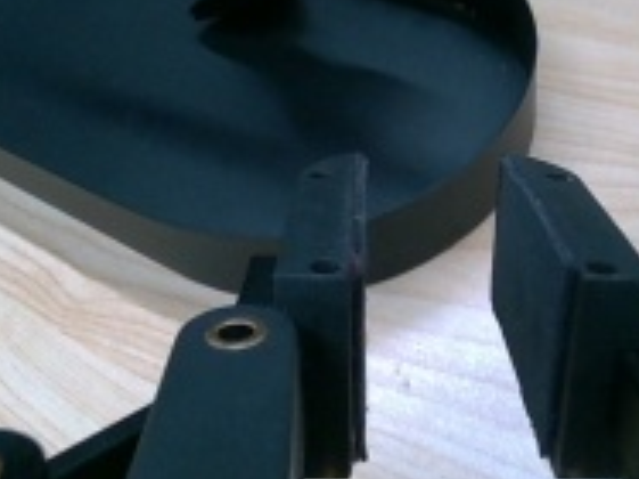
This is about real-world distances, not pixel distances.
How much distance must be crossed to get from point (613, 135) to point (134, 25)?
0.666ft

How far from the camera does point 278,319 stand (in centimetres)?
7.5

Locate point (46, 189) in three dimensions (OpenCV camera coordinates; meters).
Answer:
(-0.089, -0.017, 0.249)

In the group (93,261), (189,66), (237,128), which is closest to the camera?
(93,261)

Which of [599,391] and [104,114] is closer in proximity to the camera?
[599,391]

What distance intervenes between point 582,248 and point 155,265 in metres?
0.177

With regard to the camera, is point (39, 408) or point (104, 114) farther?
point (104, 114)

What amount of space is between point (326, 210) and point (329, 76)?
191mm

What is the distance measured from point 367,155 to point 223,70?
7.8 centimetres

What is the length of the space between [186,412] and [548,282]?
42mm

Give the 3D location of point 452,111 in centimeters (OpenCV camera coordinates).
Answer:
(4.6, -4.4, 25.1)

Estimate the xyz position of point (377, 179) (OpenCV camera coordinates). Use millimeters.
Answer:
(19, -20, 239)

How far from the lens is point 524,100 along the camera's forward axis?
20.7 cm

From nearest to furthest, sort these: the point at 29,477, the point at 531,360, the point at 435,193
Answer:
the point at 29,477
the point at 531,360
the point at 435,193

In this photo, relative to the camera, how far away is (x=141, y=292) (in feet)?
0.762

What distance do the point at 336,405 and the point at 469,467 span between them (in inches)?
4.39

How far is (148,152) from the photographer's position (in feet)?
0.880

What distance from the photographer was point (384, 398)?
195 mm

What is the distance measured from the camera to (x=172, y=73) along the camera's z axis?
294 millimetres

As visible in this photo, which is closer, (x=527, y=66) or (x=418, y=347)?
(x=418, y=347)

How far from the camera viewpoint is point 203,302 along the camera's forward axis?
0.225 metres

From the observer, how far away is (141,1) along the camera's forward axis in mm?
330

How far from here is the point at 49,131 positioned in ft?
0.939
